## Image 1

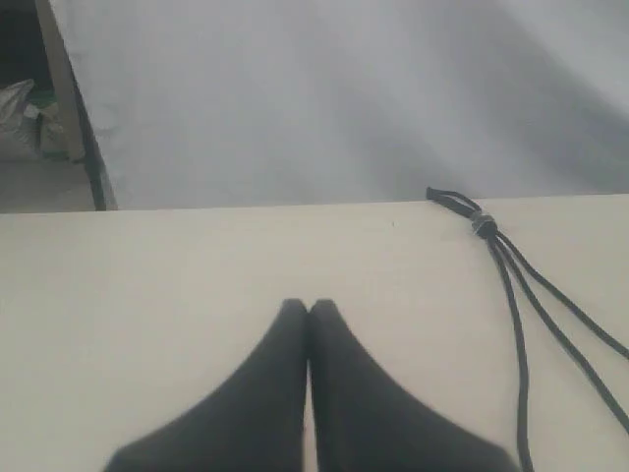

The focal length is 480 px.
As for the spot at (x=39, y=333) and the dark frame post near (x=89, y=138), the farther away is the dark frame post near (x=89, y=138).
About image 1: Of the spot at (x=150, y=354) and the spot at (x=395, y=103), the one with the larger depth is the spot at (x=395, y=103).
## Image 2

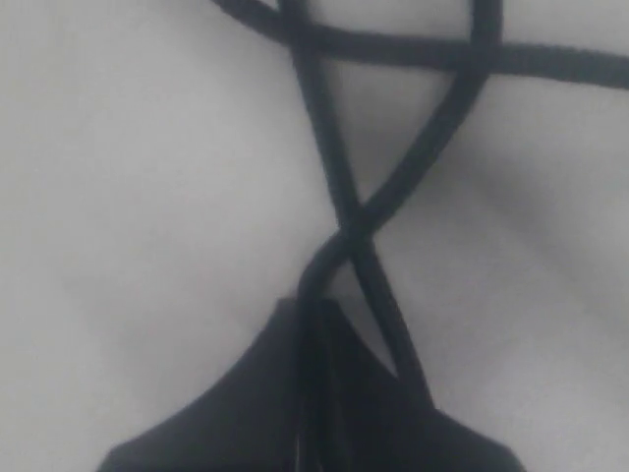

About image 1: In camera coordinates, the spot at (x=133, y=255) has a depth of 56.3 centimetres.
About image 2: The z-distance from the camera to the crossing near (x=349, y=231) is 11.8 centimetres.
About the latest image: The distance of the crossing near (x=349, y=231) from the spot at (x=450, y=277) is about 2.7 centimetres.
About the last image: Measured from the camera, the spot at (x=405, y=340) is 11.8 centimetres away.
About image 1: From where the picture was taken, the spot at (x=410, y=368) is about 38.9 centimetres away.
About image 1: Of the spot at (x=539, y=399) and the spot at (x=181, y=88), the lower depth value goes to the spot at (x=539, y=399).
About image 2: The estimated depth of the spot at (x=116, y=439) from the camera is 13.8 centimetres.
